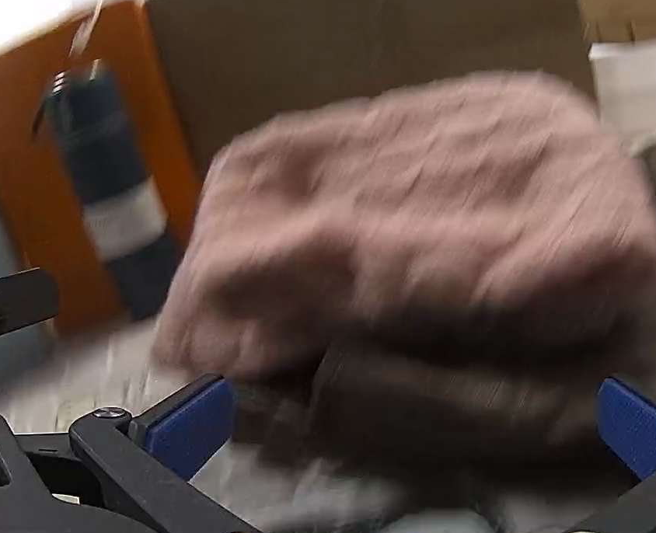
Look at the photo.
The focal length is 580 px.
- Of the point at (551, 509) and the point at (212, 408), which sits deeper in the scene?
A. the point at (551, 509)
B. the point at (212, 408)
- A.
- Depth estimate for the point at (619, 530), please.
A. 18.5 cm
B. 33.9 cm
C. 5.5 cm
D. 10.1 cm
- C.
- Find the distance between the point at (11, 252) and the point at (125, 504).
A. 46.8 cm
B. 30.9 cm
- A.
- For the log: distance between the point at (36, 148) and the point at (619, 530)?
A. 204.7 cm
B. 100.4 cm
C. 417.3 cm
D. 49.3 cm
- D.
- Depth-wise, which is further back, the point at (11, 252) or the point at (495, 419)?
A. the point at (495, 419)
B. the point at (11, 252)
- B.
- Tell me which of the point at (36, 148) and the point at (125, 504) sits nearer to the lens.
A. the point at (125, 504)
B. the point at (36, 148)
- A.
